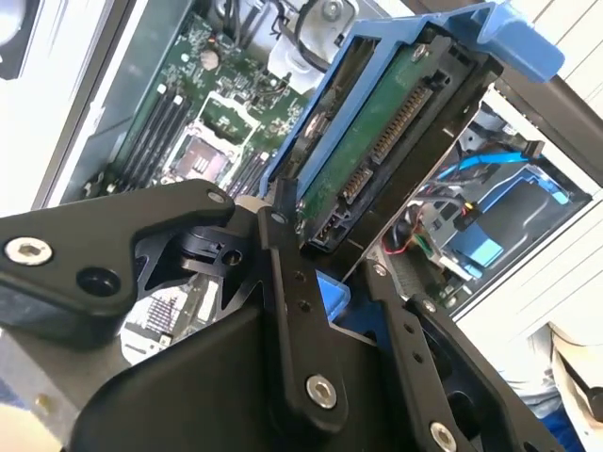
### Which one's nearer, pixel 158,191 or the disk at pixel 377,133? Use a full sentence.
Depth-wise, of pixel 158,191 and the disk at pixel 377,133, the nearer is pixel 158,191.

### Pixel 62,181 or pixel 293,346: which one is farther away from the camera? Use a full sentence.
Between pixel 62,181 and pixel 293,346, the greater distance from the camera belongs to pixel 62,181.

### Distance of pixel 292,298 relative to pixel 158,191 (cm)? Use a full sentence.
Taking depth into account, pixel 158,191 and pixel 292,298 are 4.5 centimeters apart.

### Checking: how far is pixel 292,298 from my camera right now (cm)? Use a full sentence.
Seen from the camera, pixel 292,298 lies at a depth of 8.4 centimeters.

